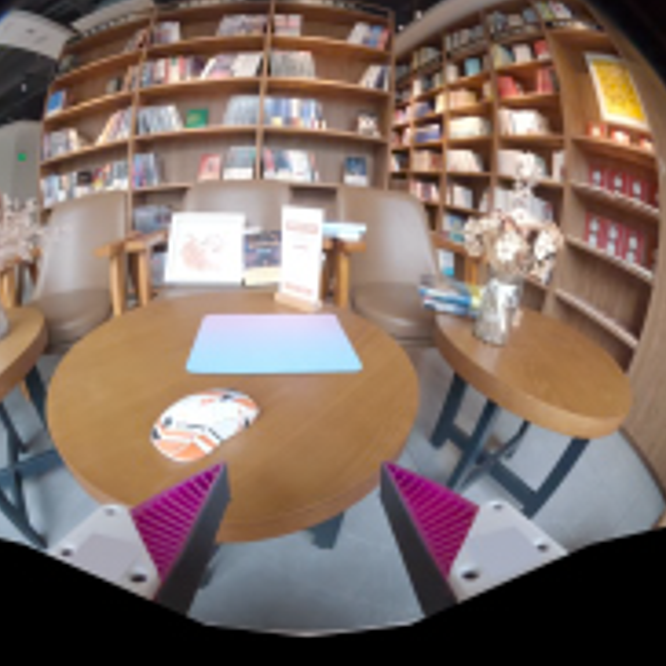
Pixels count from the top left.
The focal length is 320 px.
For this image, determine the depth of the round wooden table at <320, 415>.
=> 37.1 centimeters
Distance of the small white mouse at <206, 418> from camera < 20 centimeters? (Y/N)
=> N
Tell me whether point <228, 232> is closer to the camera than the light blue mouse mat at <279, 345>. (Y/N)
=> N
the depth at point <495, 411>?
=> 56.3 centimeters
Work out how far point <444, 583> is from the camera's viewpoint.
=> 6.2 centimeters
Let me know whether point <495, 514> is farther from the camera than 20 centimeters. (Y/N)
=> N
